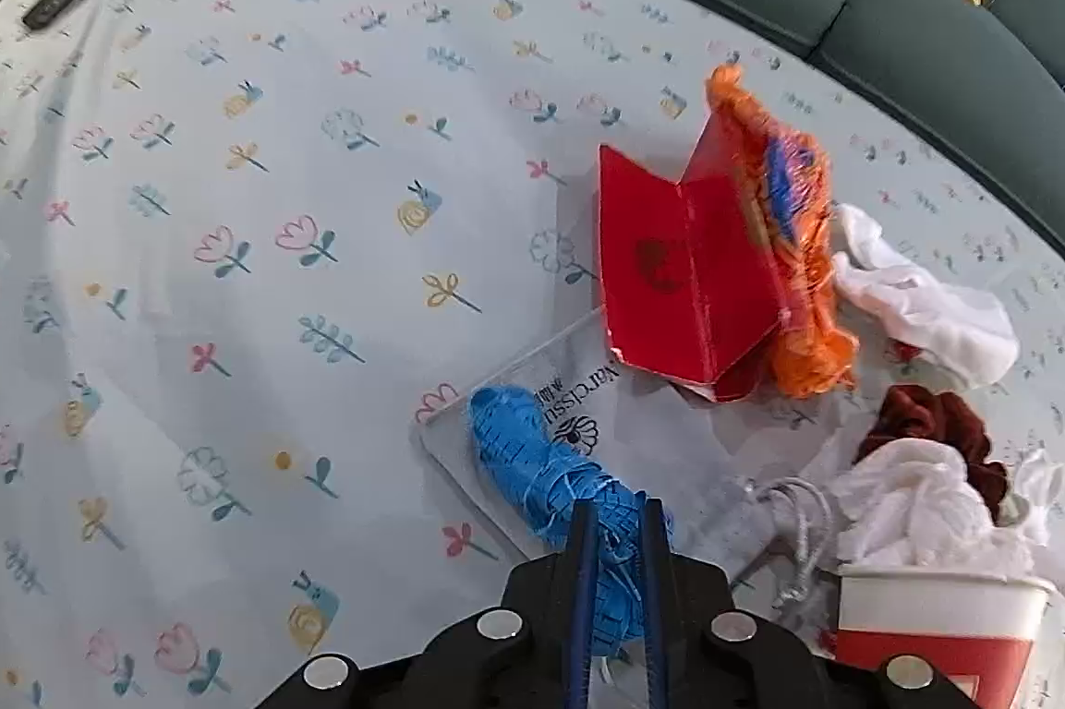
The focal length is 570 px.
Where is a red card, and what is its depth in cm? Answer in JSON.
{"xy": [689, 282], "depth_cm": 20.6}
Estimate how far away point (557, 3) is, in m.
0.257
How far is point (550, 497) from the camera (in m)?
0.139
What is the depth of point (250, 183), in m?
0.166
